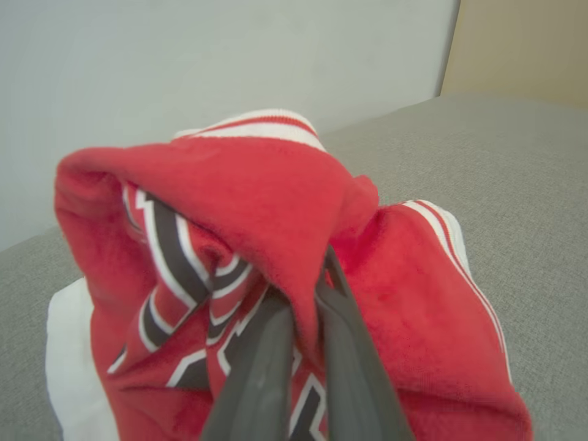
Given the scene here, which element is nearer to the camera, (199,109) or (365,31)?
(199,109)

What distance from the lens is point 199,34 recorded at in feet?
1.390

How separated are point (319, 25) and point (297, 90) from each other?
0.118 meters

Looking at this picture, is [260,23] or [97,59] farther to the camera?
[260,23]

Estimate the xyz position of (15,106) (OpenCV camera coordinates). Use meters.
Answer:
(-0.305, -0.125, 0.341)

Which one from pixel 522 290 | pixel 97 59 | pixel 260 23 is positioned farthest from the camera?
pixel 260 23

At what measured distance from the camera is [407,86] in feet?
2.358

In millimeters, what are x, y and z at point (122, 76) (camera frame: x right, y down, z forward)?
(-217, -183, 396)

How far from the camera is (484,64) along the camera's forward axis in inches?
25.68

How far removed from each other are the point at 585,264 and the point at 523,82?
1.995 ft

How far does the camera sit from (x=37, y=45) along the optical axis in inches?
12.93

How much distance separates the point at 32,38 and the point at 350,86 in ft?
1.703

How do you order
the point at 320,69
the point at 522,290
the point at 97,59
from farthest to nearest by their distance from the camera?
the point at 320,69
the point at 97,59
the point at 522,290

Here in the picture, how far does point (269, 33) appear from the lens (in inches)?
19.05

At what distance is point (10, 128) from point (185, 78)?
212mm

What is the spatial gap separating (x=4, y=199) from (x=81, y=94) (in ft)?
0.507

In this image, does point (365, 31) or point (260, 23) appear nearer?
point (260, 23)

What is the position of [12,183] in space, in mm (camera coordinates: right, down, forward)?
(-334, -44, 373)

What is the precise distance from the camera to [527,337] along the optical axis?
159 mm

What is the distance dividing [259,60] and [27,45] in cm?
29.1

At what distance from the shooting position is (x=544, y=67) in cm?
57.3

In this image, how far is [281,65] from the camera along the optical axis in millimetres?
521

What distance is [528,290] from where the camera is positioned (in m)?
0.182
